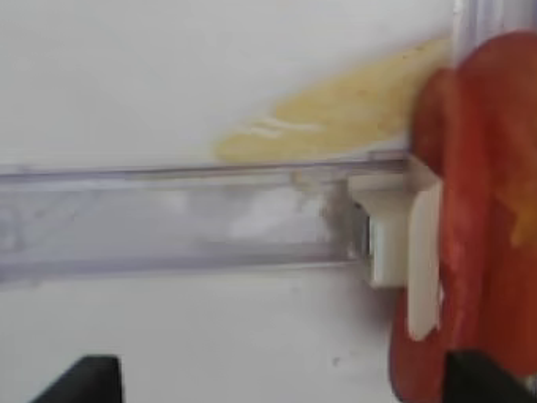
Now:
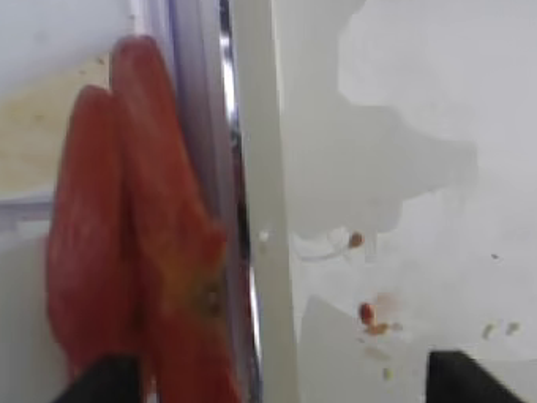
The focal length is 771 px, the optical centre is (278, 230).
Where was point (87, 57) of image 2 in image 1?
[409, 45]
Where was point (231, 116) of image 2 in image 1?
hidden
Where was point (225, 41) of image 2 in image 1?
hidden
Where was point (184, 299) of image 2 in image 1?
[536, 234]
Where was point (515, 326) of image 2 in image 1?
out of view
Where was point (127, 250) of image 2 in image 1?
[491, 196]
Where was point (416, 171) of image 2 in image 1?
out of view
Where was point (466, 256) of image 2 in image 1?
out of view
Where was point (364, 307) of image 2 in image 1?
out of view
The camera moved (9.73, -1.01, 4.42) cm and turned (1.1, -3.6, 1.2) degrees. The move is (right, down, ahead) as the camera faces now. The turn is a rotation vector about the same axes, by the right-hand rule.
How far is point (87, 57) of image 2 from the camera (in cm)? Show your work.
Same point in image 1: (409, 45)
Lens distortion: small
Corrected for the turn = (409, 45) rotated by (-1.1, 3.6, -1.2) degrees = (455, 55)
Shift in x = 455 - 87 = 368 px
Pixels from centre = 455 - 278 = 177 px
Depth = (focal length × move right - pixels from centre × move ahead) / shift = (771 × 9.73 - 177 × 4.42) / 368 = (7501.83 - 782.34) / 368 = 6719.49 / 368 = 18.3 cm
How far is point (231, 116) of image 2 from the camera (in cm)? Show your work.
Same point in image 1: hidden, so can't triangulate
Depth ≈ 18.6 cm
